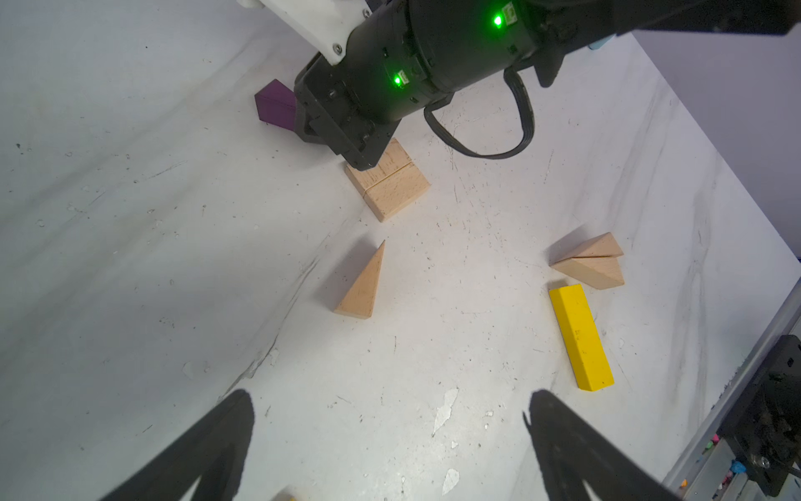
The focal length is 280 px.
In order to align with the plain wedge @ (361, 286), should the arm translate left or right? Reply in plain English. Compared with the jaws, the plain wedge @ (361, 286) is off to the left.
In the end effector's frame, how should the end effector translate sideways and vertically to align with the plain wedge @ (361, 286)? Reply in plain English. The sideways and vertical offset from the gripper's axis to the plain wedge @ (361, 286) is 2.5 cm left and 3.0 cm down.
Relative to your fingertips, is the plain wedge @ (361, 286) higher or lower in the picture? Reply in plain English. In the picture, the plain wedge @ (361, 286) appears higher than the fingertips.
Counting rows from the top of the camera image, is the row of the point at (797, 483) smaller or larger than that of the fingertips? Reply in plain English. The row number is larger for the point at (797, 483).
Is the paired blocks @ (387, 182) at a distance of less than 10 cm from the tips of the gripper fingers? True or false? false
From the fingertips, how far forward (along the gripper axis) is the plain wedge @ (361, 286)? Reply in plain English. The fingertips would draw even with the plain wedge @ (361, 286) after a forward move of 11.2 cm.
